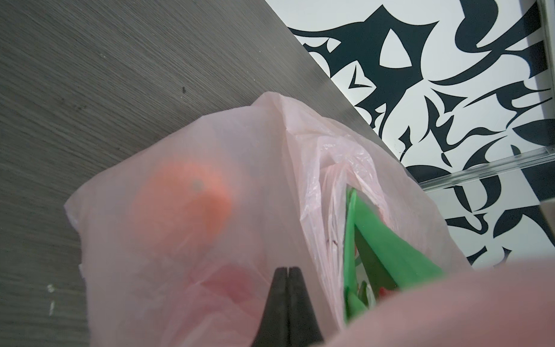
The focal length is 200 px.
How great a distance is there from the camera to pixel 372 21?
0.456 metres

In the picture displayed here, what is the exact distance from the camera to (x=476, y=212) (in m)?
0.716

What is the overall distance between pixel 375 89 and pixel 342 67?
0.126m

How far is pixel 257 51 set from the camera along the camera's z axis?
1.174 ft

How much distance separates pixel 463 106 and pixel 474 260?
0.489 metres

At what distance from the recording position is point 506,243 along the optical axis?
62.6 cm

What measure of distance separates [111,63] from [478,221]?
105.2 centimetres

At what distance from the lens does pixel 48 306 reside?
13.4 centimetres

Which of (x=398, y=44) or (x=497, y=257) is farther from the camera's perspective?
(x=497, y=257)

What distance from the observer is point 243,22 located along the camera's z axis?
356 mm

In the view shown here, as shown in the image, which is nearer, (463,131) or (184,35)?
(184,35)

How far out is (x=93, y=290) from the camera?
0.477 ft

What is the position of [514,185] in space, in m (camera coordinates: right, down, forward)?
(0.829, 0.038, 0.665)

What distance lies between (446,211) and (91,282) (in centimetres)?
103.6

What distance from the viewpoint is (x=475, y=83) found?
0.523 meters

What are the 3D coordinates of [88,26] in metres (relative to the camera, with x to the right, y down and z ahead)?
(-0.179, -0.130, 0.193)

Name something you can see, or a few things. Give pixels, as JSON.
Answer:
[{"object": "orange", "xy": [180, 205]}]

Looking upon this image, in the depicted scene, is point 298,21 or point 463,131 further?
point 463,131
